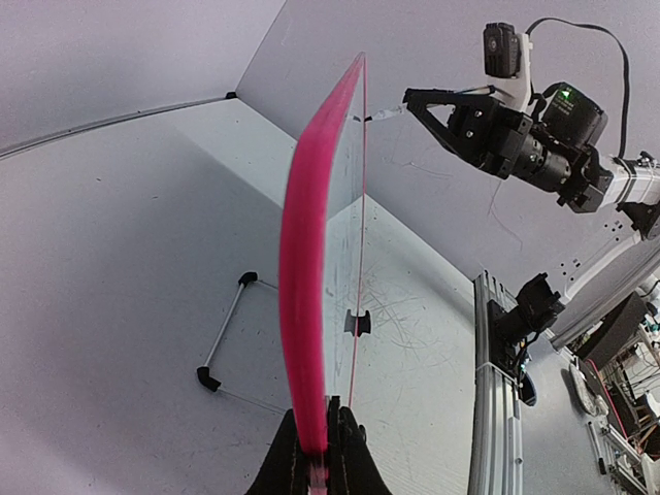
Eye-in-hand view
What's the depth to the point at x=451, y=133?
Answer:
The point at x=451, y=133 sits about 0.299 m away.
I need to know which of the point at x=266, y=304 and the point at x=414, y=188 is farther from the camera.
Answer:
The point at x=414, y=188 is further away.
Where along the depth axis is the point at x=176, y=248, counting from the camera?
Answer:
Roughly 0.380 m from the viewpoint.
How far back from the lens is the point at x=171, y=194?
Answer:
I'd estimate 0.435 m.
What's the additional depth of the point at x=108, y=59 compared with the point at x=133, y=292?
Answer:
My estimate is 0.094 m.
